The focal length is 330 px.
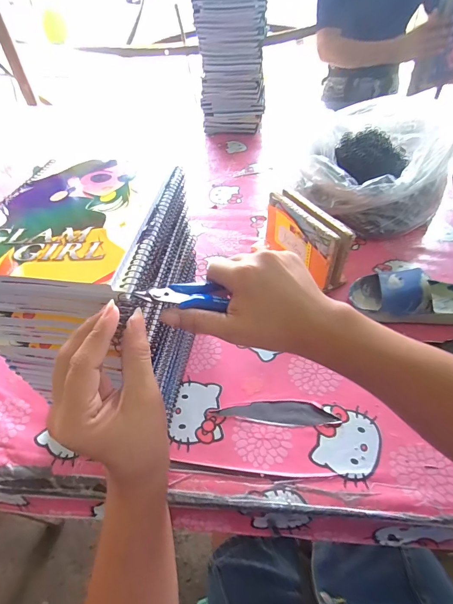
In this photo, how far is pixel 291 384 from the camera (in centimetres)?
44.0

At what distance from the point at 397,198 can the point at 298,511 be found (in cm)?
51.6

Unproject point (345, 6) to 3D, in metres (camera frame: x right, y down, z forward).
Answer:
(0.397, -0.986, 1.095)

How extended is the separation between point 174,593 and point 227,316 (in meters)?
0.22

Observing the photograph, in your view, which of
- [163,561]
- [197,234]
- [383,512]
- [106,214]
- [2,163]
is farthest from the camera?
[2,163]

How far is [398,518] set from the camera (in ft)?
1.09

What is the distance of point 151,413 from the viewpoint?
22.6 cm

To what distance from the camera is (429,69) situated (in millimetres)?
964

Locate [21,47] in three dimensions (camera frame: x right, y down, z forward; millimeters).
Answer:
(-811, -1005, 1290)

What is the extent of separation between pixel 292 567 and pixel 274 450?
6.85 inches

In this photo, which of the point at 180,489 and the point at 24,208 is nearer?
the point at 24,208

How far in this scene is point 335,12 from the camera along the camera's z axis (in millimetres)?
1113

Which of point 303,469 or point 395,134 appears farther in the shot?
point 395,134

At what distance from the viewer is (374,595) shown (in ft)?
1.30

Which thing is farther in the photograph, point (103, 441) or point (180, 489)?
point (180, 489)

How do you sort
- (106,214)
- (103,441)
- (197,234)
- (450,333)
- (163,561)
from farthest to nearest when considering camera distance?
(197,234) > (450,333) > (106,214) > (163,561) > (103,441)

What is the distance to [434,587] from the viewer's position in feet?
1.31

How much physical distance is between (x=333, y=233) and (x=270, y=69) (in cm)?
147.1

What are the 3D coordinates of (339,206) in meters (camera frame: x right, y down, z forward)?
(0.204, -0.174, 0.602)

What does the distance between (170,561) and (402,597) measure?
12.18 inches

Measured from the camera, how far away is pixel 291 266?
10.27 inches

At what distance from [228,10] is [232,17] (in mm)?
16

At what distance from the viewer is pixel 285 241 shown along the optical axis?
0.56 m
